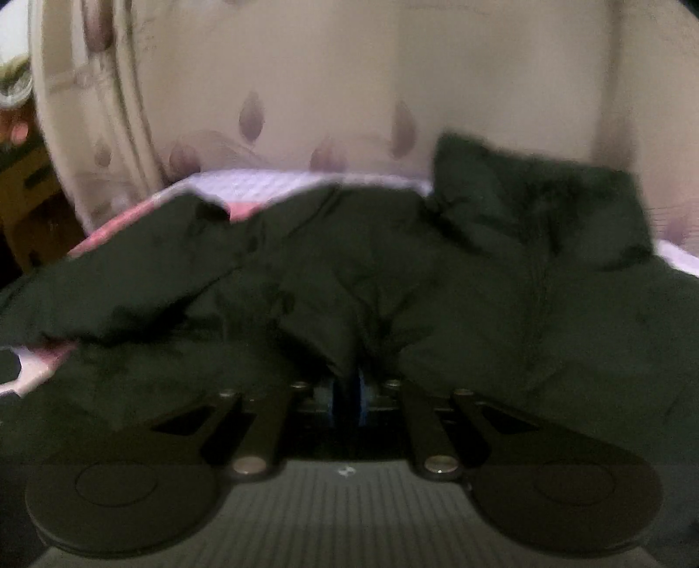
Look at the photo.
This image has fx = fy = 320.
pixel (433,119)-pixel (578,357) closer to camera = pixel (578,357)
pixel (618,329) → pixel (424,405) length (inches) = 6
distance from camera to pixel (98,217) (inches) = 27
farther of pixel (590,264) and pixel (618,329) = pixel (590,264)
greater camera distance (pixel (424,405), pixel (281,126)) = pixel (281,126)
